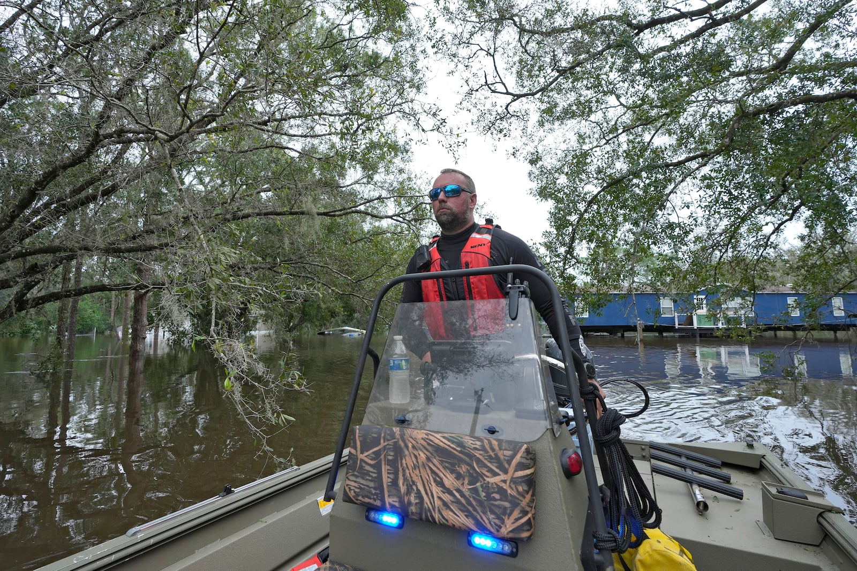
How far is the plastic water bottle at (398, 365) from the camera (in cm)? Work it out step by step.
Endpoints: (398, 335), (399, 404)
True size ~ 30.2 cm
Size in the image = sqrt((399 - 398)**2 + (404 - 335)**2) = 69 px
Focal length ~ 450 px
Depth = focal length * true size / size in the image = 450 * 30.2 / 69 = 197.0 cm
